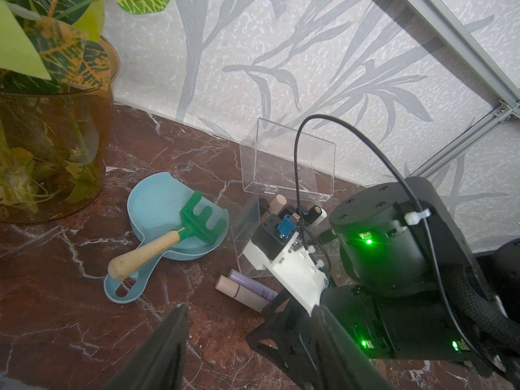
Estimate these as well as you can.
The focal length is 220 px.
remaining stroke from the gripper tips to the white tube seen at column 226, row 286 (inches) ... 5.8
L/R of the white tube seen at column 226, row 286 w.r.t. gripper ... left
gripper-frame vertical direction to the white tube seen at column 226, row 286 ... down
